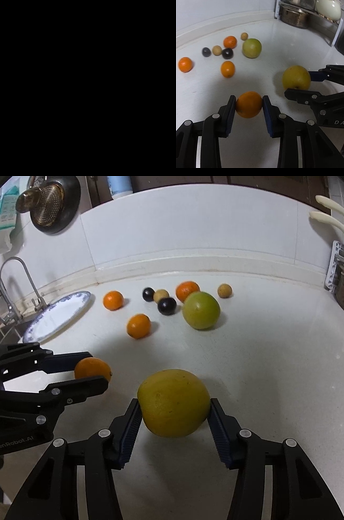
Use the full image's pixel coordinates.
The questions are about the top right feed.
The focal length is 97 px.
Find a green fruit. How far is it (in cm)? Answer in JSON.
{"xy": [252, 48], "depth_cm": 22.5}
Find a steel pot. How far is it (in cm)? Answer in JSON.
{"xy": [295, 17], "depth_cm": 42.9}
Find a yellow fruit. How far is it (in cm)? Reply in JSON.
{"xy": [296, 78], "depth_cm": 13.3}
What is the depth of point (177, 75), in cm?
20.5
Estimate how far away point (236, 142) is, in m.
0.118
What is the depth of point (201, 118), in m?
0.141
